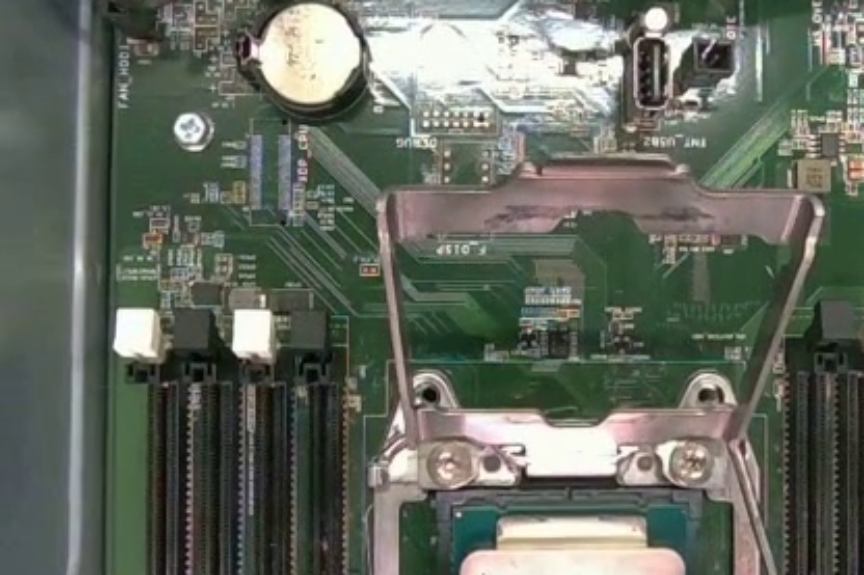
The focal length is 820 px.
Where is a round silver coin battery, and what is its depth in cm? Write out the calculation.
Position in the image: (312, 52)
Endpoints: (264, 12), (356, 105)
Apparent size = √((356 − 264)² + (105 − 12)²) = 131 px
Physical size ≈ 2.5 cm
Distance from the camera = focal length × physical size ÷ apparent size = 820 × 2.5 ÷ 131 = 15.6 cm
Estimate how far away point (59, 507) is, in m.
0.149
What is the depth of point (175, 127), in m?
0.163
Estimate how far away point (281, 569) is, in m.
0.160
